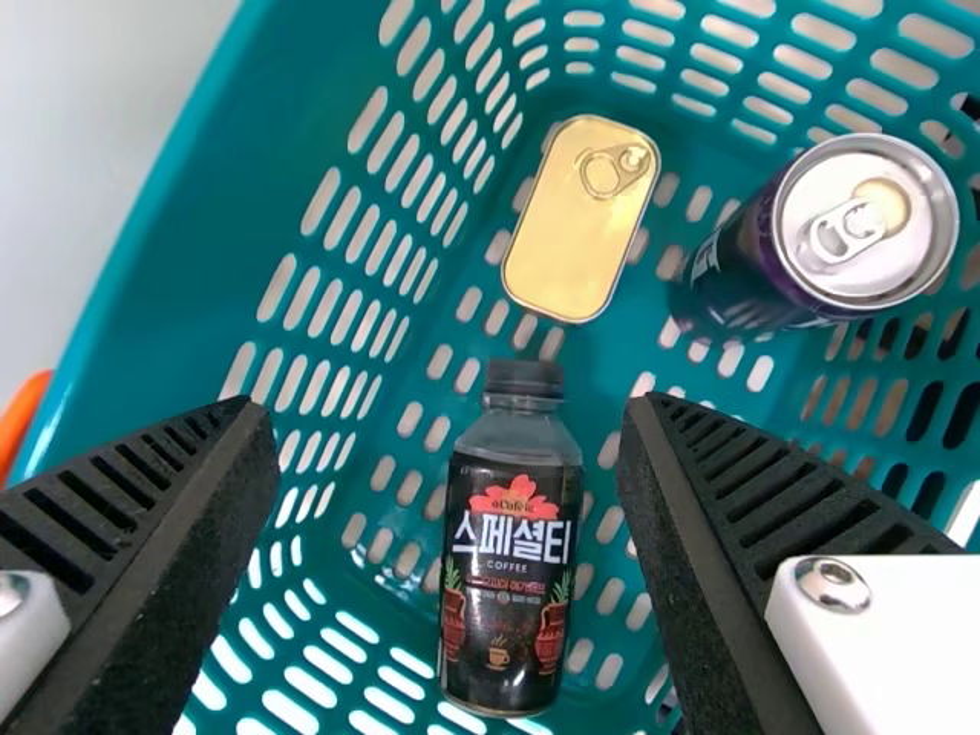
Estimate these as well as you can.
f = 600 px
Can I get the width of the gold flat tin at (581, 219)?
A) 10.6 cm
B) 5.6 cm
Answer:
B) 5.6 cm
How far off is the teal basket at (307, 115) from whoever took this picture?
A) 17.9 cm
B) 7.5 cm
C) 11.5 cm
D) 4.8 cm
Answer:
A) 17.9 cm
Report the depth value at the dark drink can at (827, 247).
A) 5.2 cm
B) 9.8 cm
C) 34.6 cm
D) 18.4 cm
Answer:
D) 18.4 cm
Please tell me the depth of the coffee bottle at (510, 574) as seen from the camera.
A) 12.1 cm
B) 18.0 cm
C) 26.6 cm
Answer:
C) 26.6 cm
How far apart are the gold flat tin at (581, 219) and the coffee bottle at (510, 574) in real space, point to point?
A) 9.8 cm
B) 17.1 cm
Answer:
B) 17.1 cm
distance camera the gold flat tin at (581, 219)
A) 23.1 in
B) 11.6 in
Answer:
B) 11.6 in
